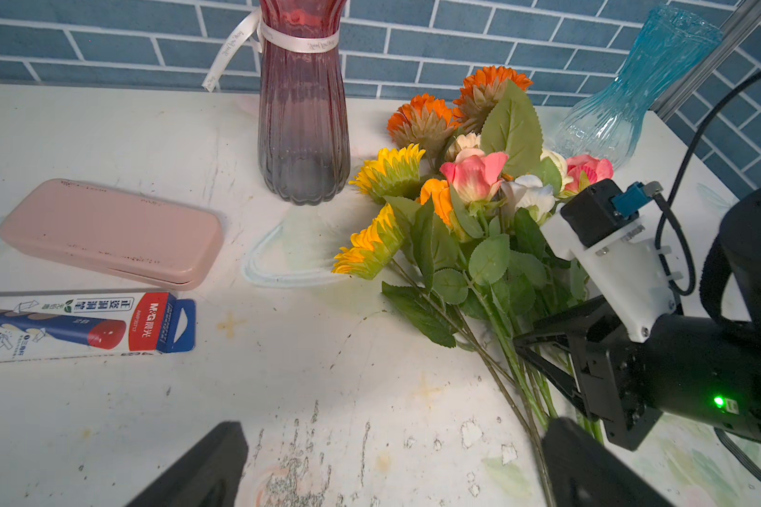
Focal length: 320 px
> Tell me if the pink rose at (474, 170) would slide into a 5 inches opening without touching the sides.
A: No B: Yes
B
> In this picture, how far from the camera is the pink rose at (474, 170)?
A: 23.7 inches B: 12.6 inches
B
> depth of the pink case at (77, 224)
A: 51.9 inches B: 10.9 inches C: 23.8 inches
B
